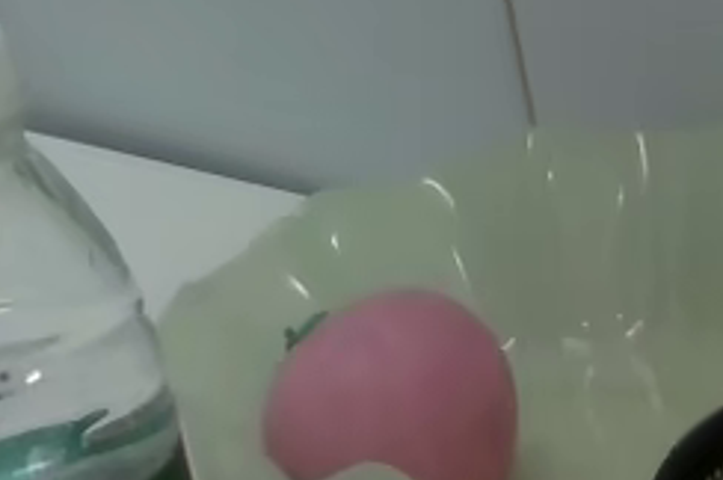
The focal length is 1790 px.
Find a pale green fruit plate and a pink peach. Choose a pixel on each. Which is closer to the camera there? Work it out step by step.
Pale green fruit plate: pixel (697, 268), depth ≈ 52.3 cm
Pink peach: pixel (392, 398), depth ≈ 44.6 cm
Compare the depths: 44.6 < 52.3
Answer: pink peach
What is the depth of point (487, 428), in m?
0.454
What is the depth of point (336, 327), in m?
0.468
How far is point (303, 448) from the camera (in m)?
0.454
